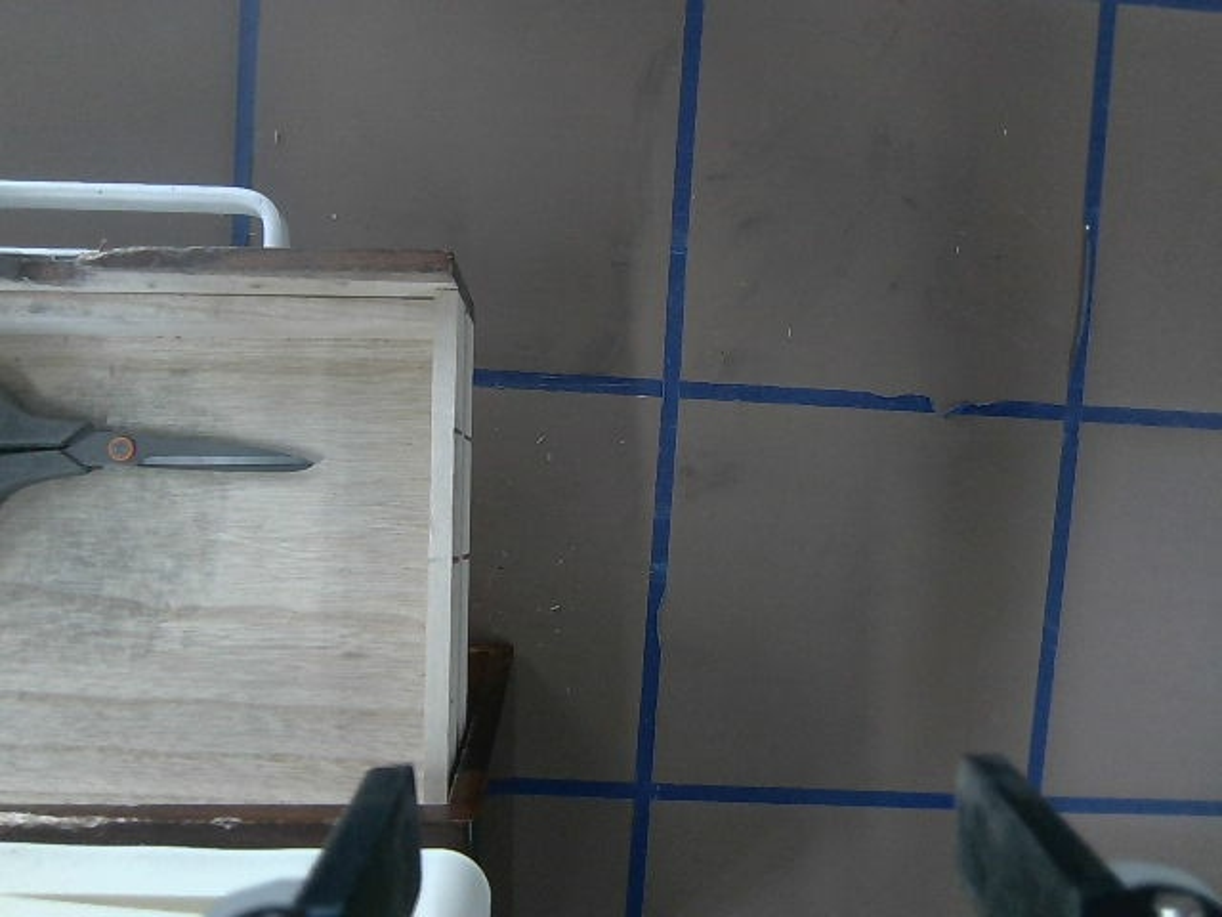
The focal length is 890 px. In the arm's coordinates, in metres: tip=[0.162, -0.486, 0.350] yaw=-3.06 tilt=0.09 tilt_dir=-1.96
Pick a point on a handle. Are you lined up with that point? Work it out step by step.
Handle: at (20, 195)
Going straight down, the gripper lands at: (616, 550)
Gap right in the image ≈ -0.246 m
Gap up in the image ≈ 0.168 m
Image right, in the arm's axes = (cos(yaw), sin(yaw)) = (cos(-3.06), sin(-3.06)) = (-0.997, -0.082)
Image up, in the arm's axes = (-sin(yaw), cos(yaw)) = (0.082, -0.997)
Move = gap right × image right + gap up × image up = -0.246 × (-0.997, -0.082) + 0.168 × (0.082, -0.997) = (0.259, -0.147) m
Target = tip + move = (0.162, -0.486) + (0.259, -0.147) = (0.421, -0.633) m
Distance to move = √(0.259² + (-0.147)²) = 0.298 m
Lined up (within 0.02 m)? 0.298 ≥ 0.02, so no
